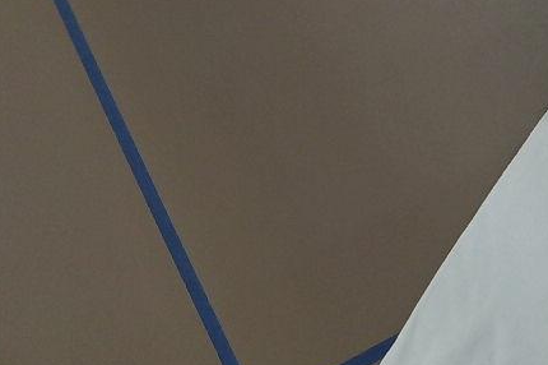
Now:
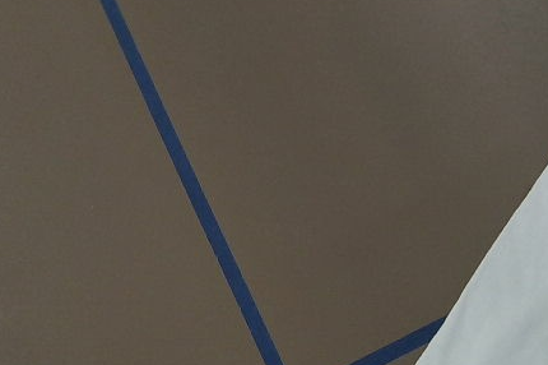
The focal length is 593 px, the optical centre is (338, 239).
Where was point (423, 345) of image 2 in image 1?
[377, 362]
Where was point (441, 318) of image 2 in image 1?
[393, 336]
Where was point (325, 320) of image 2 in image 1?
[286, 341]
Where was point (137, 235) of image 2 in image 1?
[110, 265]
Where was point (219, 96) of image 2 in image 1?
[185, 131]
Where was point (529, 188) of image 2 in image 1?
[475, 211]
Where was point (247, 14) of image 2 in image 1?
[211, 53]
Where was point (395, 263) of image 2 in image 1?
[350, 285]
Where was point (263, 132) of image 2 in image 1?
[226, 164]
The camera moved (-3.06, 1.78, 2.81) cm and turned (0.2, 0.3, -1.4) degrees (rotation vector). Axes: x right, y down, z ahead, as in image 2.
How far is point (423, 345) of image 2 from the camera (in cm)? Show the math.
Same point in image 1: (377, 362)
Lens distortion: small
Without the rotation = (377, 362) rotated by (-0.2, -0.3, 1.4) degrees = (371, 365)
Shift in x = 371 − 423 = -52 px
Pixels from centre = 371 − 338 = 33 px
Depth = (focal length × move right − pixels from centre × move ahead) ÷ shift = (593 × (-3.06) − 33 × 2.81) ÷ (-52) = (-1814.58 − 92.73) ÷ (-52) = -1907.31 ÷ (-52) = 36.7 cm
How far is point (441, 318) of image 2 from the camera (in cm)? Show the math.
Same point in image 1: (393, 336)
Lens distortion: small
Without the rotation = (393, 336) rotated by (-0.2, -0.3, 1.4) degrees = (387, 339)
Shift in x = 387 − 441 = -54 px
Pixels from centre = 387 − 338 = 49 px
Depth = (focal length × move right − pixels from centre × move ahead) ÷ shift = (593 × (-3.06) − 49 × 2.81) ÷ (-54) = (-1814.58 − 137.69) ÷ (-54) = -1952.27 ÷ (-54) = 36.2 cm
